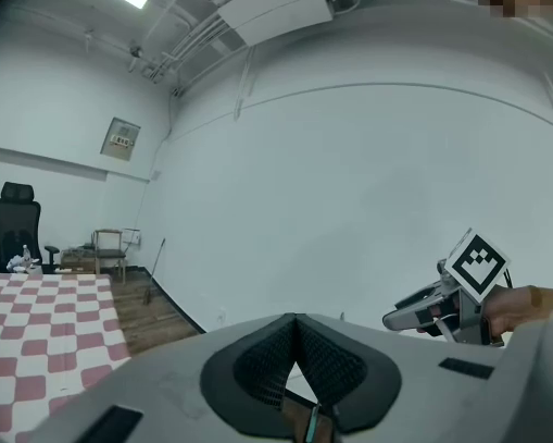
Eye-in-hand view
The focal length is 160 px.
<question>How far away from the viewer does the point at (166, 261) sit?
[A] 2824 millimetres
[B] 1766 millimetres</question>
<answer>B</answer>
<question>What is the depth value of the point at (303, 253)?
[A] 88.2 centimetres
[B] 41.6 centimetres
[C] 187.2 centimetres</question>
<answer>A</answer>
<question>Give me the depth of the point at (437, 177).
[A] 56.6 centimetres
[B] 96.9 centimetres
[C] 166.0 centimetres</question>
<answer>A</answer>
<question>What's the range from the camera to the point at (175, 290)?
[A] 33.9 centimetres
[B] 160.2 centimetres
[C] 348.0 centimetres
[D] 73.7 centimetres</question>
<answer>B</answer>
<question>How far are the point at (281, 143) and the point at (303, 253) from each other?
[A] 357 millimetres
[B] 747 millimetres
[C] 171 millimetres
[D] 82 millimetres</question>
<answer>B</answer>
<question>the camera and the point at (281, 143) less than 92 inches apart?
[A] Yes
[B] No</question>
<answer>A</answer>
